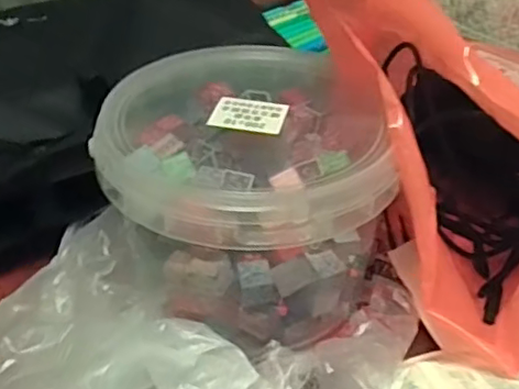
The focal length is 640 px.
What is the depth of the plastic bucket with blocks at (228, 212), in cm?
47.4
